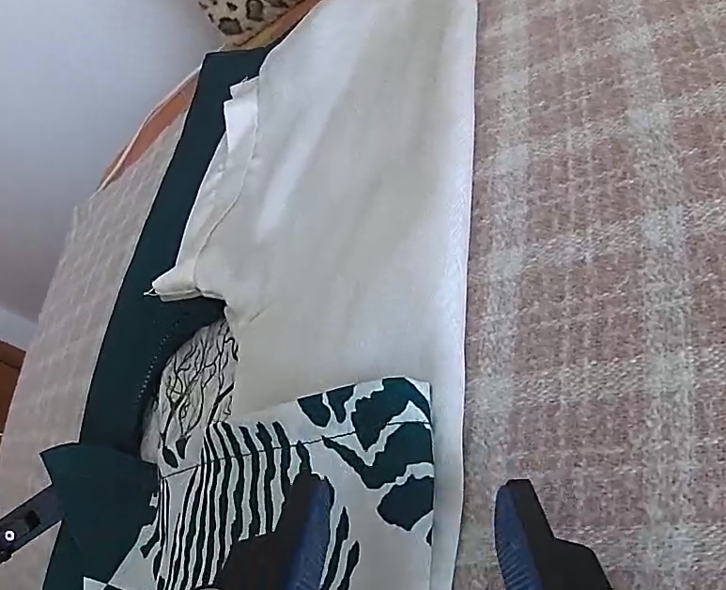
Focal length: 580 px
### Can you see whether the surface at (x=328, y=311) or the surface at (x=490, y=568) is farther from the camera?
the surface at (x=328, y=311)

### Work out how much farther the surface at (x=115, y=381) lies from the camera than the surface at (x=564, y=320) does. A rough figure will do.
17 cm

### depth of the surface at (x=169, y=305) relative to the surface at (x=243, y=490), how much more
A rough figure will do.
12 cm

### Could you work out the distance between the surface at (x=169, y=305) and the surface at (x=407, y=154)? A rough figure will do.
15 cm

